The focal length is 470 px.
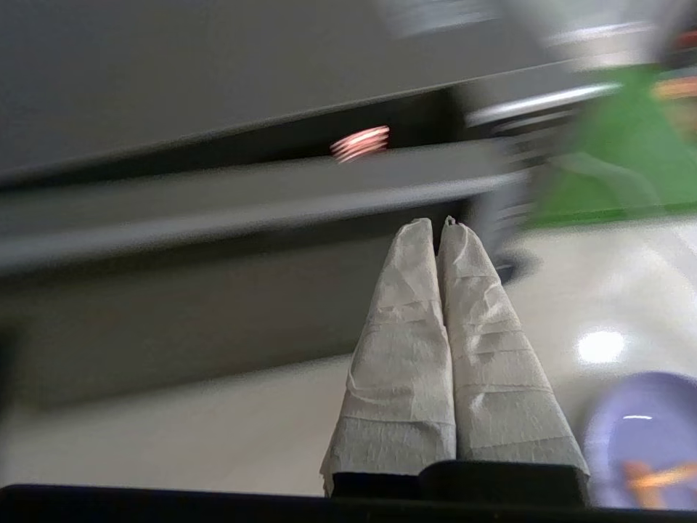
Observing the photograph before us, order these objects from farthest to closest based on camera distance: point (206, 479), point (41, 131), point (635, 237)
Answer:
point (635, 237), point (206, 479), point (41, 131)

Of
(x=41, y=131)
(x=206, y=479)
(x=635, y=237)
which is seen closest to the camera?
(x=41, y=131)

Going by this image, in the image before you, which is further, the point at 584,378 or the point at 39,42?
the point at 584,378

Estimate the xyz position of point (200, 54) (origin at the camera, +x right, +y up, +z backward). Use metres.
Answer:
(-0.099, 0.139, -0.325)

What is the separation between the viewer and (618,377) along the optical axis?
506 mm

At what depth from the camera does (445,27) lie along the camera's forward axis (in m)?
0.355

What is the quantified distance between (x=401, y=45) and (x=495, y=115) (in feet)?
0.295

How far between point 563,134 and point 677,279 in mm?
359

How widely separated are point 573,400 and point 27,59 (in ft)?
1.839

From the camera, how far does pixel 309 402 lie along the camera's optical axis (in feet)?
1.591

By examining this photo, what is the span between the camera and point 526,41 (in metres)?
0.351

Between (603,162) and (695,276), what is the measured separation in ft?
0.649

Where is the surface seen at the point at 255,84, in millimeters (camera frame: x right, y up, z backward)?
(-60, 114, -310)

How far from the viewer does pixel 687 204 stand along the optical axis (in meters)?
0.613

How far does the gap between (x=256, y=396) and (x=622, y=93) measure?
2.347 ft

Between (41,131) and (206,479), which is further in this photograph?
(206,479)

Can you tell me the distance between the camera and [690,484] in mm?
449

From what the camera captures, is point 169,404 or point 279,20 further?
point 169,404

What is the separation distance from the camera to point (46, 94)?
298mm

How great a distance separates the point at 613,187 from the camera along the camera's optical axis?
2.037 ft

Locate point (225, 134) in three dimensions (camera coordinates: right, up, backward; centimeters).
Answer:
(-7.2, 7.5, -28.5)

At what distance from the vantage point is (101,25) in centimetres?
33.9

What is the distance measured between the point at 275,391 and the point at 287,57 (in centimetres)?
32.1
